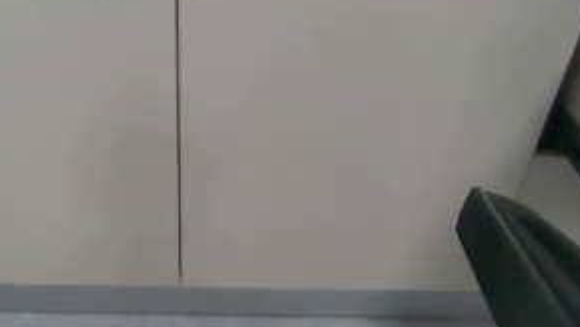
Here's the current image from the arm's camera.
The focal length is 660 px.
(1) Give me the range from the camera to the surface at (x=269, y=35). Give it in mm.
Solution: approximately 707 millimeters
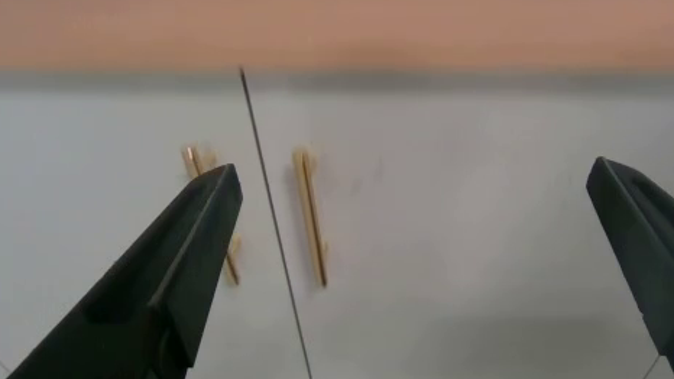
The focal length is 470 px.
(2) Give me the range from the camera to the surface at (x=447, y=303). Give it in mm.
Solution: approximately 468 millimeters
